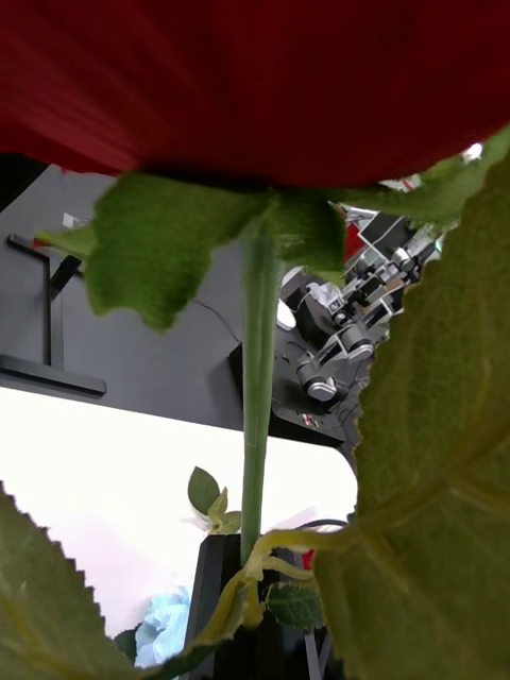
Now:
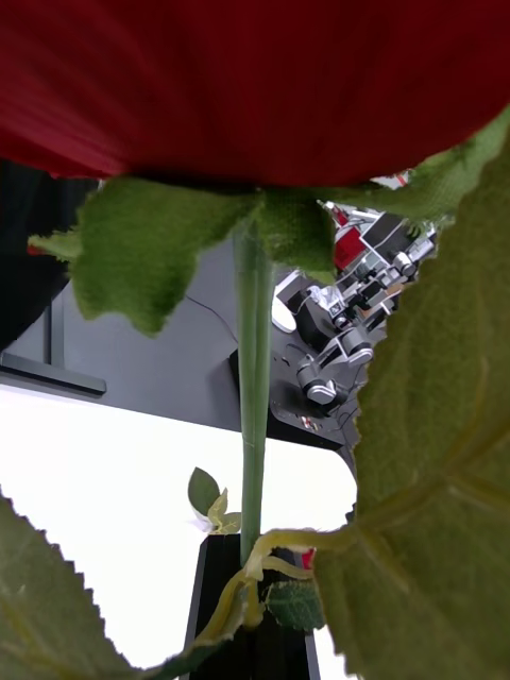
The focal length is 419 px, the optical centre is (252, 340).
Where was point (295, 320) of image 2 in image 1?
[295, 317]
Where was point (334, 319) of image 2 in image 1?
[333, 316]
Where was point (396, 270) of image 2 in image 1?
[395, 266]
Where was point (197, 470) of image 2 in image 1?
[196, 469]
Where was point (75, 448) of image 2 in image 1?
[74, 450]
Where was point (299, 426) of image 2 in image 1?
[299, 423]
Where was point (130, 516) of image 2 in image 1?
[129, 517]
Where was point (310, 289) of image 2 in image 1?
[309, 286]
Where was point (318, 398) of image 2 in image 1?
[318, 396]
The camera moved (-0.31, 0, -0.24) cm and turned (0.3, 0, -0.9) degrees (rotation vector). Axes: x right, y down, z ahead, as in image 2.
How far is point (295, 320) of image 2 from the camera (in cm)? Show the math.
In image 1: (295, 317)
Lens distortion: small
Without the rotation = (295, 317) rotated by (-0.3, 0, 0.9) degrees = (295, 320)
Parallax in x = 295 − 295 = 0 px, too small to triangulate
Depth by eye ≈ 398.1 cm
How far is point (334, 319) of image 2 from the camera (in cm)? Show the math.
In image 1: (333, 316)
Lens distortion: small
Without the rotation = (333, 316) rotated by (-0.3, 0, 0.9) degrees = (333, 319)
Parallax in x = 333 − 334 = -1 px, too small to triangulate
Depth by eye ≈ 424.5 cm
